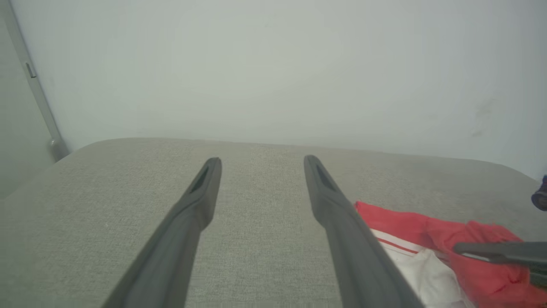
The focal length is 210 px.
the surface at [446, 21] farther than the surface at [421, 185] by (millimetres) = 166
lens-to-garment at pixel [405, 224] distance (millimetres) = 280
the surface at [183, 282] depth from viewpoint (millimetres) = 62
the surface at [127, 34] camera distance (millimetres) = 537
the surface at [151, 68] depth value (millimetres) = 578
